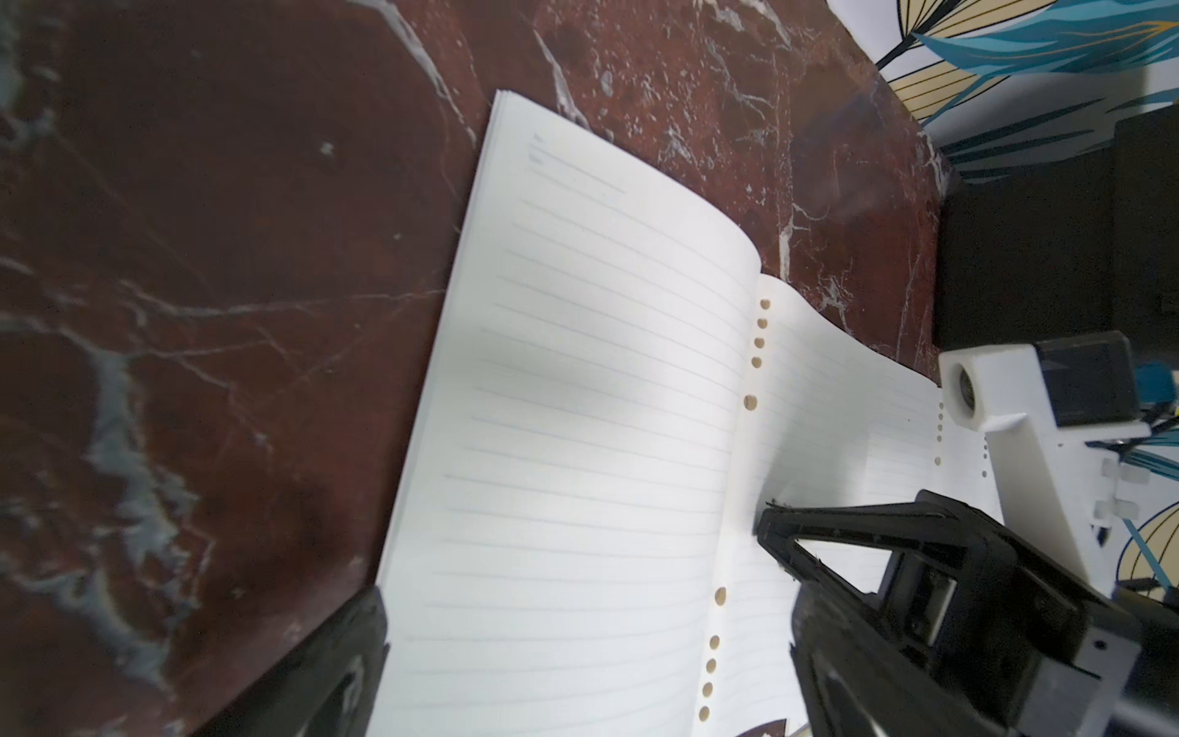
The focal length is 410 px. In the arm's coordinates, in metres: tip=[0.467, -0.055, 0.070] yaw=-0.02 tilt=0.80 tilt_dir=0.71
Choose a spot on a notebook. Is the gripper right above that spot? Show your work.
Notebook: at (645, 392)
Going straight down, the gripper lands at: (500, 539)
Gap right in the picture ≈ 0.063 m
Gap up in the picture ≈ 0.043 m
Picture right, in the arm's axes = (cos(yaw), sin(yaw)) = (cos(-0.02), sin(-0.02)) = (1.000, -0.020)
Picture up, in the arm's axes = (-sin(yaw), cos(yaw)) = (0.020, 1.000)
Move = gap right × picture right + gap up × picture up = 0.063 × (1.000, -0.020) + 0.043 × (0.020, 1.000) = (0.064, 0.042) m
Goal = tip + move = (0.467, -0.055) + (0.064, 0.042) = (0.531, -0.013) m
Distance to move = √(0.064² + 0.042²) = 0.077 m
Lined up (within 0.02 m)? 0.077 ≥ 0.02, so no
